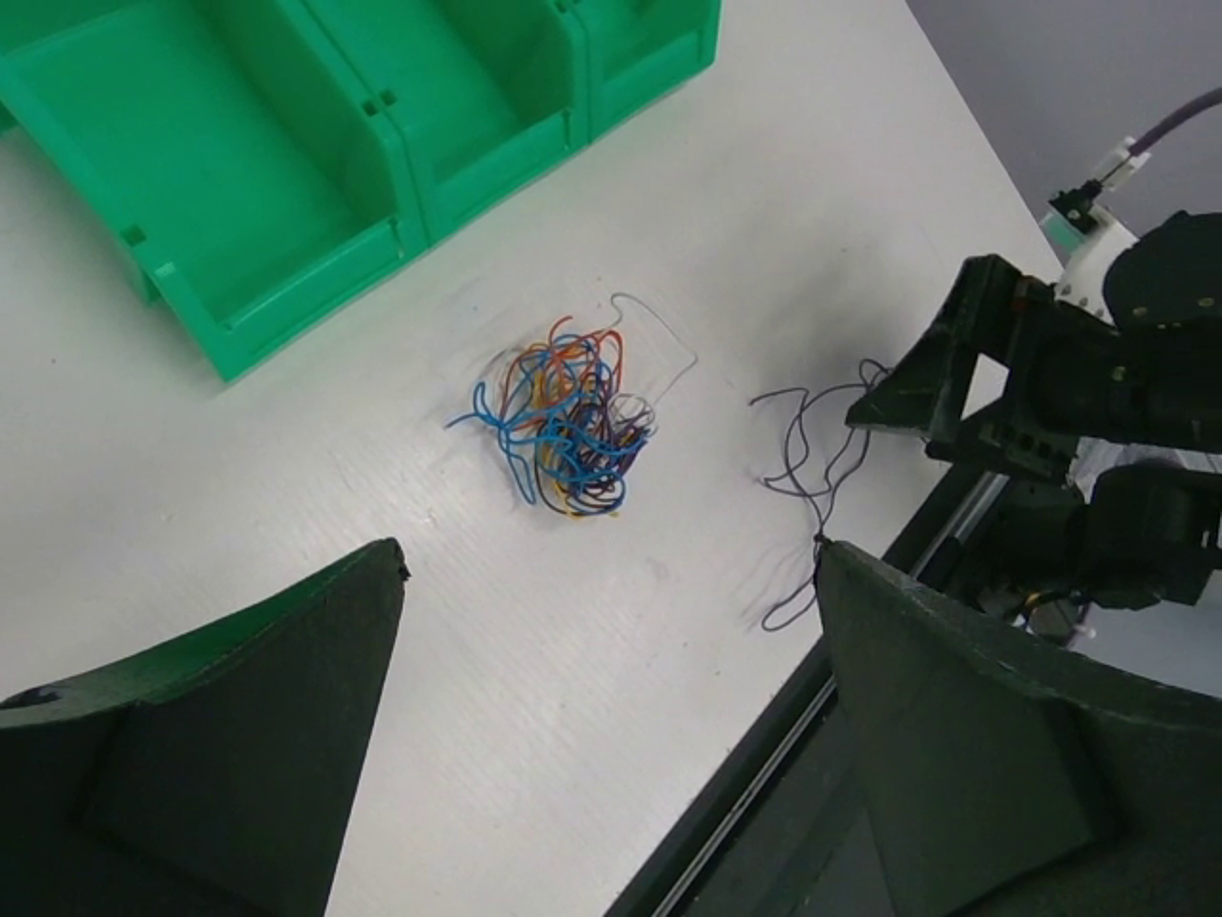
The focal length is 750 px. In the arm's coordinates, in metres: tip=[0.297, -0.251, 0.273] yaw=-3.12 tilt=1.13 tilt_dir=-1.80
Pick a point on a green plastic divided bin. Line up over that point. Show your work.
Green plastic divided bin: at (270, 151)
Going straight down, the gripper lands at: (374, 585)
Offset right in the image ≈ -0.065 m
Offset up in the image ≈ 0.215 m
Image right, in the arm's axes = (cos(yaw), sin(yaw)) = (cos(-3.12), sin(-3.12)) = (-1.000, -0.022)
Image up, in the arm's axes = (-sin(yaw), cos(yaw)) = (0.022, -1.000)
Move = offset right * image right + offset up * image up = -0.065 * (-1.000, -0.022) + 0.215 * (0.022, -1.000) = (0.070, -0.214) m
Goal = tip + move = (0.297, -0.251) + (0.070, -0.214) = (0.367, -0.465) m
Distance to move = sqrt(0.070^2 + (-0.214)^2) = 0.225 m
Lined up already (within 0.02 m)? 0.225 >= 0.02, so no
